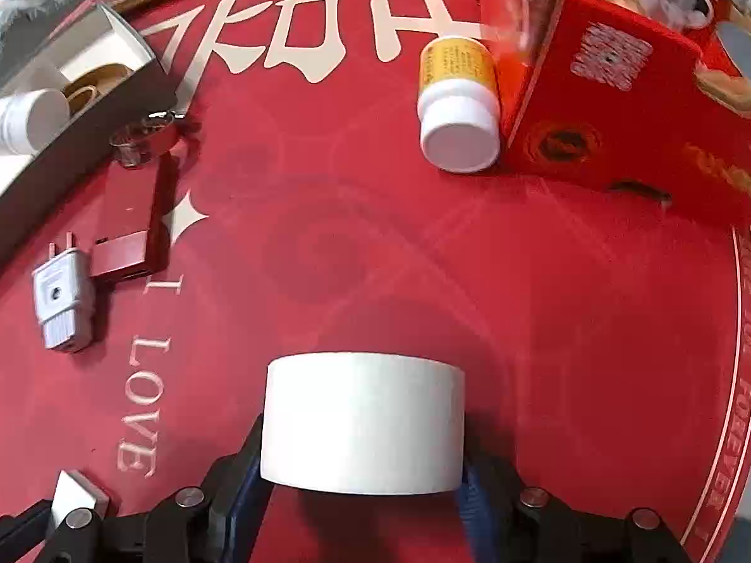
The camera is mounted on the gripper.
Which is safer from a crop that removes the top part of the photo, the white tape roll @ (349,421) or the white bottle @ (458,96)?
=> The white tape roll
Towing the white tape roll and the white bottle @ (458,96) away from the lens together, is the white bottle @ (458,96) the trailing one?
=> No
